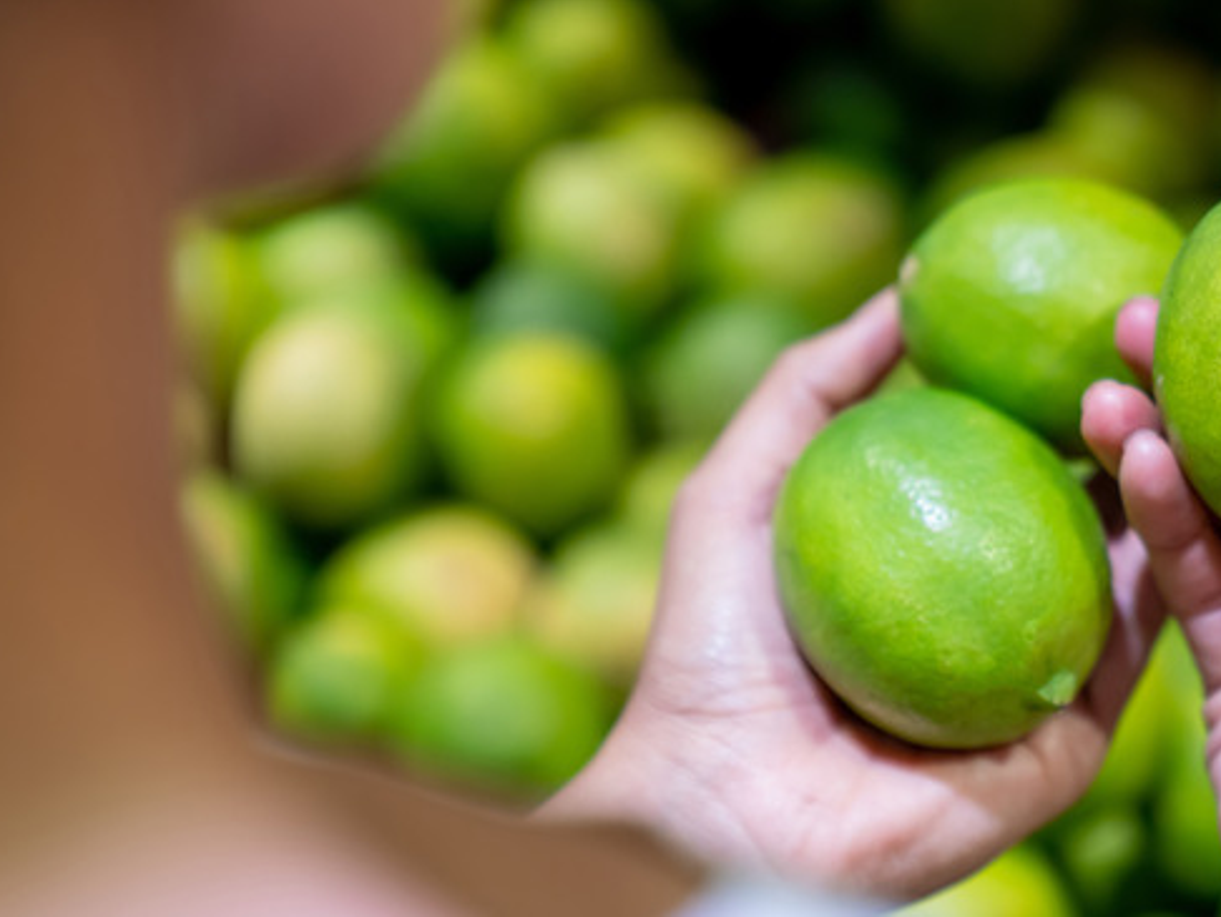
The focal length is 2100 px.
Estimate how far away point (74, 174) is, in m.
0.242
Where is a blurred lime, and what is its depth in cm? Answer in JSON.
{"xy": [1031, 295], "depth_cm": 37.4}
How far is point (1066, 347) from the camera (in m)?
0.376
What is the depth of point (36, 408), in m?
0.247
